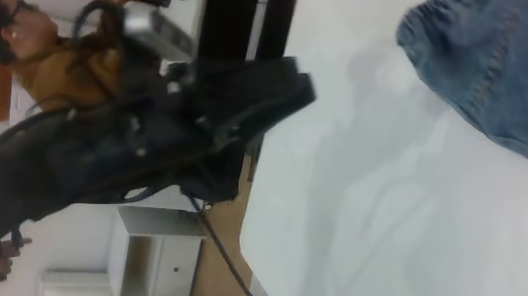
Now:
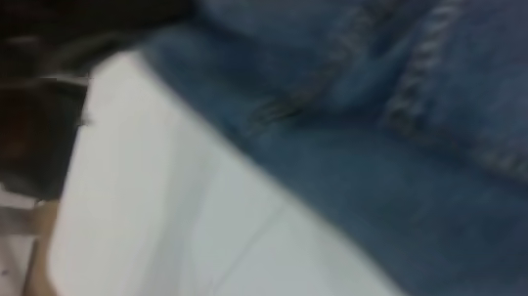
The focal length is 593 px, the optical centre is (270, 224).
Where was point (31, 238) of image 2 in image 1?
[199, 239]
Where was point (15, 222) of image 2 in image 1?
[185, 223]
